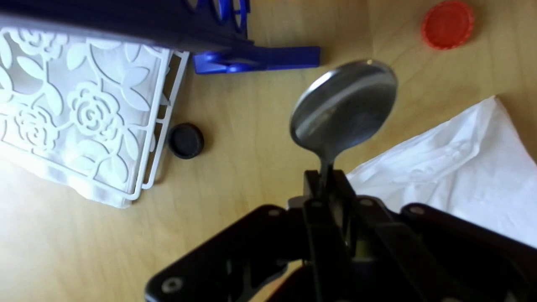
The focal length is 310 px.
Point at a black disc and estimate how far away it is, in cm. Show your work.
Location: (185, 141)
Edge pixels: (179, 123), (192, 158)
Span in the image = √((192 − 179)² + (158 − 123)²) = 37 px
True span ≈ 3.2 cm
Depth = focal length × true span ÷ span in the image = 310 × 3.2 ÷ 37 = 26.8 cm
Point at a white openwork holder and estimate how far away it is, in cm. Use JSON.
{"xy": [93, 110], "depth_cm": 24.4}
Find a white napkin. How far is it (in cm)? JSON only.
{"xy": [457, 167], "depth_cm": 23.3}
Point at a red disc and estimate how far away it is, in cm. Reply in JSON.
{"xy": [448, 25], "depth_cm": 21.5}
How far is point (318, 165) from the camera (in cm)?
26.2
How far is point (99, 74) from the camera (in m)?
0.23
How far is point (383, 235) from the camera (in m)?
0.10
